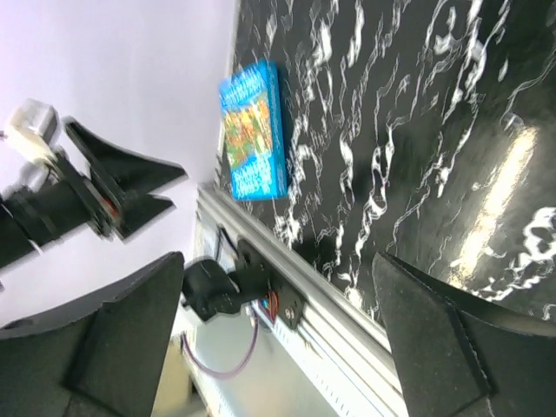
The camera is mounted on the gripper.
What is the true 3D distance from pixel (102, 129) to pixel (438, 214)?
About 58.2 cm.
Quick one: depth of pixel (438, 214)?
About 32.8 cm.
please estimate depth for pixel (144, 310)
About 10.5 cm.
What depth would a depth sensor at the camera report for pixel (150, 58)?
About 61.1 cm.
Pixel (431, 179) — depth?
About 33.0 cm.
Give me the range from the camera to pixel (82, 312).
About 8.1 cm.
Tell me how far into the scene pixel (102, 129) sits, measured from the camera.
About 61.9 cm.
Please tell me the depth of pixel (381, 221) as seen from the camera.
About 38.5 cm.
